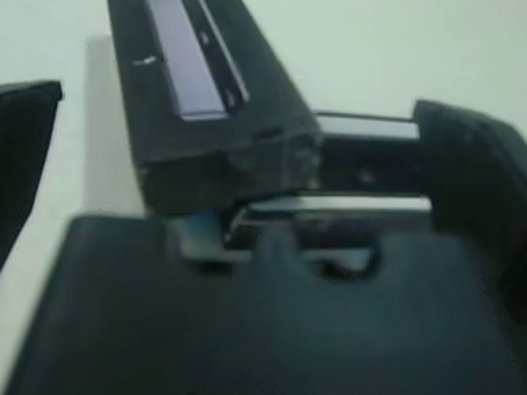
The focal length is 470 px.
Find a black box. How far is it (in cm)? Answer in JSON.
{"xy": [223, 128], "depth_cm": 13.7}
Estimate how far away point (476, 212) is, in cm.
8.7
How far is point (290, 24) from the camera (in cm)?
26.3
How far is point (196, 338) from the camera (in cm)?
4.6
